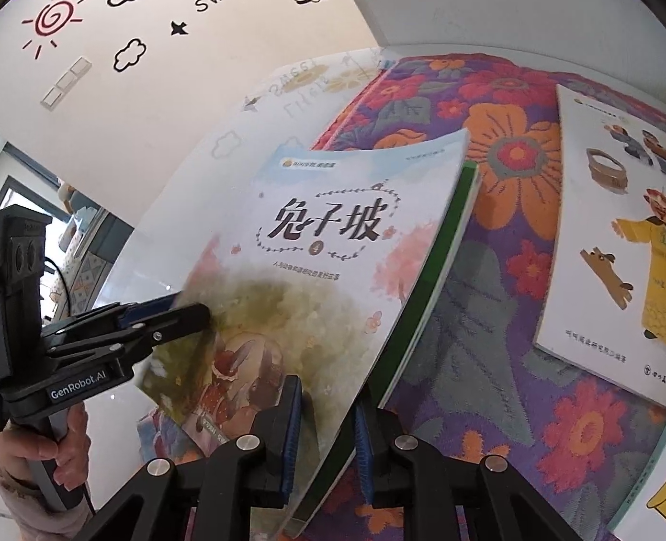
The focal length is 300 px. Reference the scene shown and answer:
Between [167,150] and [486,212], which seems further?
[167,150]

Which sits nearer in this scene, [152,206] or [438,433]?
[438,433]

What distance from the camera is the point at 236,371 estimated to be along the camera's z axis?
0.155 metres

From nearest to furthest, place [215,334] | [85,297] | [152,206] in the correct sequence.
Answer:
[215,334], [152,206], [85,297]

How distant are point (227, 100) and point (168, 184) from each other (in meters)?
1.091

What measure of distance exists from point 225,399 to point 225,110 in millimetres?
1494

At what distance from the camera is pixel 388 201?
0.155m

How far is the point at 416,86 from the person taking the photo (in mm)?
236

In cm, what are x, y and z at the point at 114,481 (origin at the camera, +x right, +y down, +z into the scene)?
(-22.7, 20.8, 18.1)

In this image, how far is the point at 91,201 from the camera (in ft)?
3.476

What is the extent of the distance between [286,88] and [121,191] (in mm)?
1072

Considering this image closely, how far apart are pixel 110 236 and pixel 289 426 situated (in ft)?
5.015

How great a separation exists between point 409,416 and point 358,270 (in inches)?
2.83

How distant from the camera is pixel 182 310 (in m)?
0.166

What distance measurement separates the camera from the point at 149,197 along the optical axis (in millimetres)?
1158

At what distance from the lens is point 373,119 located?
235 millimetres

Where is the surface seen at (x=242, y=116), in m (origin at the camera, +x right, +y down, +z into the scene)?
(-0.150, -0.270, 0.441)

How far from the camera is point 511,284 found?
0.124 m

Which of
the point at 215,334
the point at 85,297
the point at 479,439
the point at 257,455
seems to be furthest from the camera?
the point at 85,297

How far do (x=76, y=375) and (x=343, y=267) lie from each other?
14.4 centimetres

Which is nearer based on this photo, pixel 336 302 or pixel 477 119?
pixel 336 302

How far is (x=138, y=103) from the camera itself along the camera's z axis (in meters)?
0.940

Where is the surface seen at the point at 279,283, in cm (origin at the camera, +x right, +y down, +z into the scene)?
(-3.1, 0.7, 16.7)
